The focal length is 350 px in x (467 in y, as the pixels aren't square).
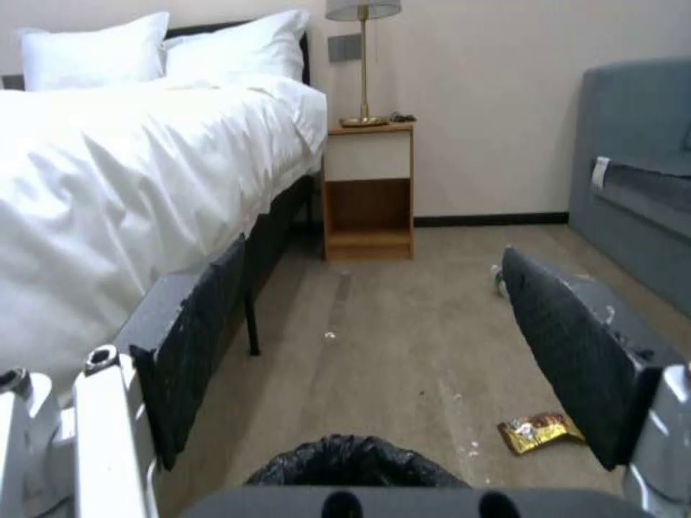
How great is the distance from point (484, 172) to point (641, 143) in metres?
0.656

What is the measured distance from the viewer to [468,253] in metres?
1.585

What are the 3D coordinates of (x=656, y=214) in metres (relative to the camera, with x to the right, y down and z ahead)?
(1.019, -0.106, 1.142)

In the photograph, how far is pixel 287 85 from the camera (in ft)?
4.118

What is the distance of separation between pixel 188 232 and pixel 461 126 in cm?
159.5

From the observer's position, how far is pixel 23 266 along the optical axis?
287mm

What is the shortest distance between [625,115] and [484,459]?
1.488 metres

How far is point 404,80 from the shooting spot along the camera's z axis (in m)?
1.786

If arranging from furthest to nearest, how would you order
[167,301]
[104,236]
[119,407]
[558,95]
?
[558,95]
[104,236]
[167,301]
[119,407]

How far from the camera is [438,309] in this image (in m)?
1.209

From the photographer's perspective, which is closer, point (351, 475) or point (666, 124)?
point (351, 475)

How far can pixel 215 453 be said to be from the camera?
0.770 metres

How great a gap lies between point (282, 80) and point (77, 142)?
981 mm

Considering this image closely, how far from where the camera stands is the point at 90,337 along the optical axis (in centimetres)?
34.5

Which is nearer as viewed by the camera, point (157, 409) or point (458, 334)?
point (157, 409)

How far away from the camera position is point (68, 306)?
32.2 centimetres

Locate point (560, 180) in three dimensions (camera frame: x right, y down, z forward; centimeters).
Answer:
(110.0, -29.9, 178.7)

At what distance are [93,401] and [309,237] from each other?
72.83 inches

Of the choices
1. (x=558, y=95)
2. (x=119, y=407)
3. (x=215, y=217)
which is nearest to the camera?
(x=119, y=407)

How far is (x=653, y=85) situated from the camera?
1.504m

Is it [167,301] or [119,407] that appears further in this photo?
[167,301]

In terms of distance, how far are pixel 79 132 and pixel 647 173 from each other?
154.8 cm

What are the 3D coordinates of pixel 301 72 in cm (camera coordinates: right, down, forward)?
(-22.5, -72.3, 182.1)
